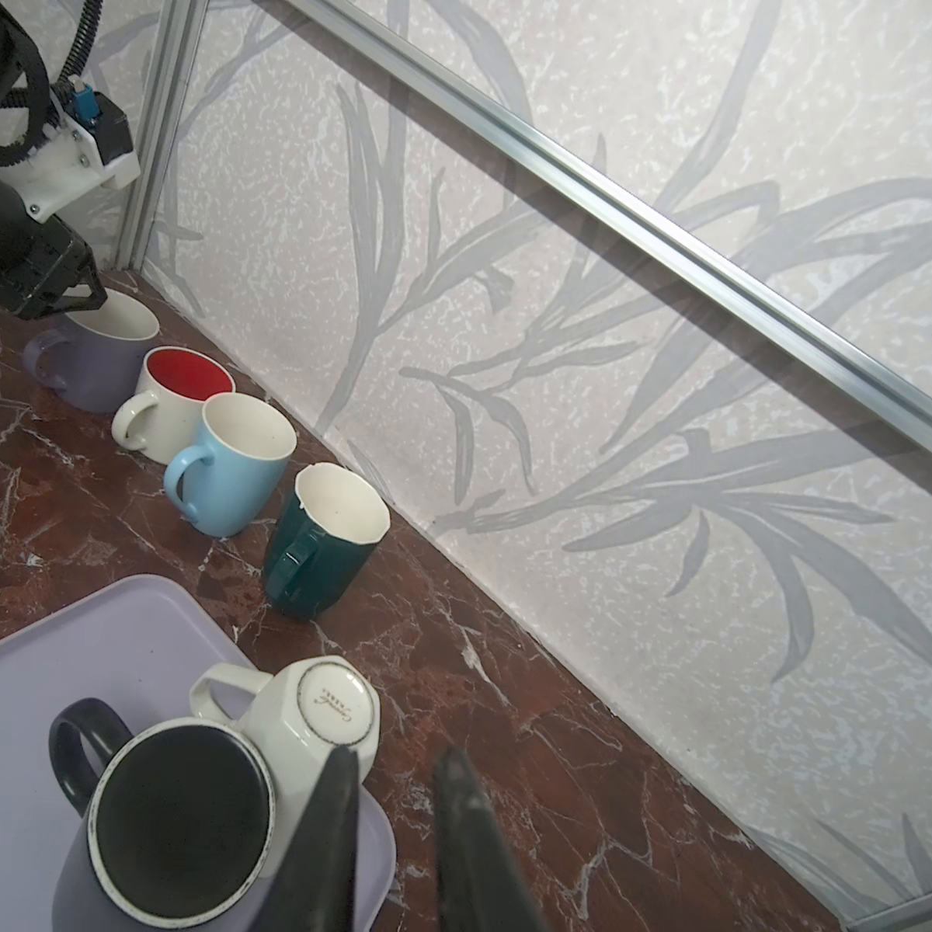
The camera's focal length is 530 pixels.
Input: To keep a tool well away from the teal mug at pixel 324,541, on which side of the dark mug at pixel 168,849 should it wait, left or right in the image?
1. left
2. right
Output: 1.
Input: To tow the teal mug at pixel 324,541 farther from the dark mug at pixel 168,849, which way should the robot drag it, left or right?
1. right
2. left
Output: 1.
